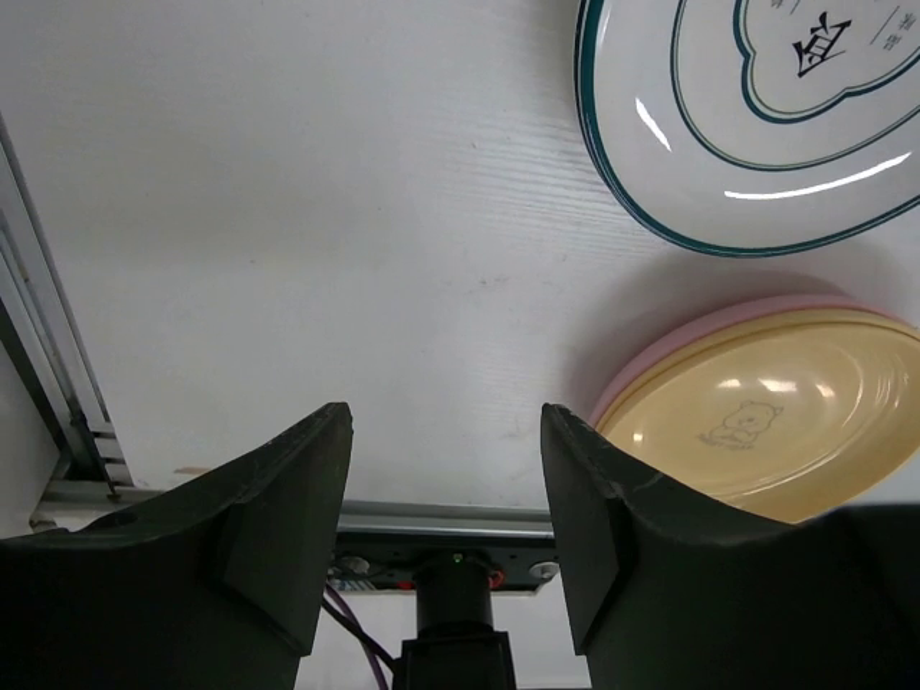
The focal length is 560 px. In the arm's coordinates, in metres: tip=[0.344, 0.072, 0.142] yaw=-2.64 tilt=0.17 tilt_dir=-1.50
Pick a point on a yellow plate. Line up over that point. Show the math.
Yellow plate: at (784, 417)
Going straight down, the gripper lands at: (429, 192)
Gap right in the image ≈ 0.216 m
Gap up in the image ≈ -0.159 m
Image right, in the arm's axes = (cos(yaw), sin(yaw)) = (cos(-2.64), sin(-2.64)) = (-0.877, -0.481)
Image up, in the arm's axes = (-sin(yaw), cos(yaw)) = (0.481, -0.877)
Move = gap right × image right + gap up × image up = 0.216 × (-0.877, -0.481) + (-0.159) × (0.481, -0.877) = (-0.266, 0.036) m
Goal = tip + move = (0.344, 0.072) + (-0.266, 0.036) = (0.078, 0.108) m
Length of the move = √((-0.266)² + 0.036²) = 0.268 m
Lined up before moving (within 0.02 m)? 0.268 ≥ 0.02, so no
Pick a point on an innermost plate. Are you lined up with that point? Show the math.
Innermost plate: at (752, 128)
Going straight down, the gripper lands at: (429, 192)
Gap right in the image ≈ 0.130 m
Gap up in the image ≈ 0.028 m
Image right, in the arm's axes = (cos(yaw), sin(yaw)) = (cos(-2.64), sin(-2.64)) = (-0.877, -0.481)
Image up, in the arm's axes = (-sin(yaw), cos(yaw)) = (0.481, -0.877)
Move = gap right × image right + gap up × image up = 0.130 × (-0.877, -0.481) + 0.028 × (0.481, -0.877) = (-0.101, -0.087) m
Goal = tip + move = (0.344, 0.072) + (-0.101, -0.087) = (0.243, -0.015) m
Length of the move = √((-0.101)² + (-0.087)²) = 0.133 m
Lined up (within 0.02 m)? 0.133 ≥ 0.02, so no
